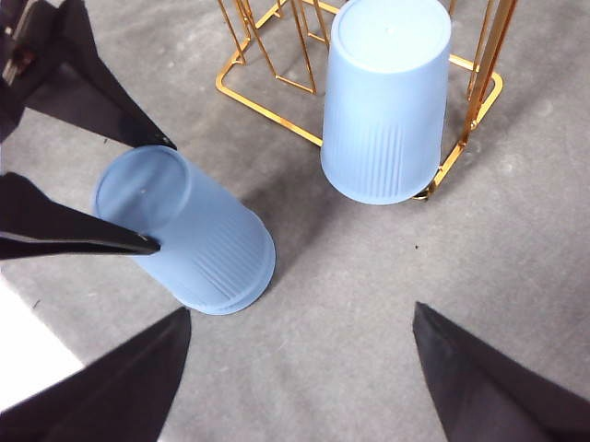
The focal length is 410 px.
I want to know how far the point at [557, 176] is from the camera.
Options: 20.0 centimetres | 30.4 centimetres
30.4 centimetres

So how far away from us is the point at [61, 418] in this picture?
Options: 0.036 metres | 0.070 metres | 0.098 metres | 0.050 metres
0.070 metres

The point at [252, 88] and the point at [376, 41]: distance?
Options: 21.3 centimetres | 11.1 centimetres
21.3 centimetres

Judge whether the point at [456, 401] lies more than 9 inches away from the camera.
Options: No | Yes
No

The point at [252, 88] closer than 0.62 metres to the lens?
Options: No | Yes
Yes

